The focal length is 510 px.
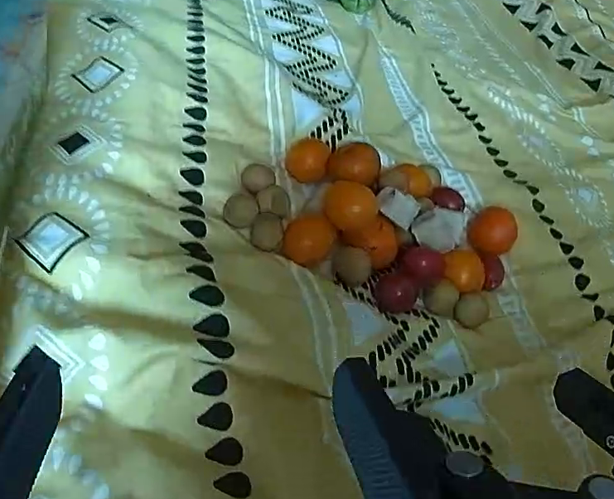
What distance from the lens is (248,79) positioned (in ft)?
1.475

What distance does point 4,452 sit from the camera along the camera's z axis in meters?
0.071

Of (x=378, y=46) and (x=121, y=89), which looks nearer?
(x=121, y=89)

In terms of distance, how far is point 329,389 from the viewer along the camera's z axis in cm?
26.8

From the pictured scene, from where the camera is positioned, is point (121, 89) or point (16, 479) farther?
point (121, 89)

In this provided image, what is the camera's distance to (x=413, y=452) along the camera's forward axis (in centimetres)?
8.6

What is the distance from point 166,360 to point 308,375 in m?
0.075

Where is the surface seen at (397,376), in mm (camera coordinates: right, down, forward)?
(54, 73, 287)

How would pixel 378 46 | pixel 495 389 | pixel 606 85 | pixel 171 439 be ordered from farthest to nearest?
pixel 606 85 → pixel 378 46 → pixel 495 389 → pixel 171 439

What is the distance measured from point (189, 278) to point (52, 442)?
0.114 metres

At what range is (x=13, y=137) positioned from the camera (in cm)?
27.9

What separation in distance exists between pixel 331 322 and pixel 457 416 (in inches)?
3.79

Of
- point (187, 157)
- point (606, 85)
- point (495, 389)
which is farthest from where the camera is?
point (606, 85)

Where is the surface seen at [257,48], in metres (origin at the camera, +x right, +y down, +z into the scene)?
(-0.047, -0.212, 0.509)

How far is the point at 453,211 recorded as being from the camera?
15.26 inches

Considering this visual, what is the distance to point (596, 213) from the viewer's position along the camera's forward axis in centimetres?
48.0

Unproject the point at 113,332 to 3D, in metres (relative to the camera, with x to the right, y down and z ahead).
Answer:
(-0.095, 0.042, 0.237)

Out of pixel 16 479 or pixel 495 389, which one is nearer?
pixel 16 479

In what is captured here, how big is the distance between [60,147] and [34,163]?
24mm

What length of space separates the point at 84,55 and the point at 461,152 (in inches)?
14.67

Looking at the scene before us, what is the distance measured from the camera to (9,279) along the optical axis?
0.248 meters

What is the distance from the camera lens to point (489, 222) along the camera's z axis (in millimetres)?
382

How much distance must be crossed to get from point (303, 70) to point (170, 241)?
0.298m
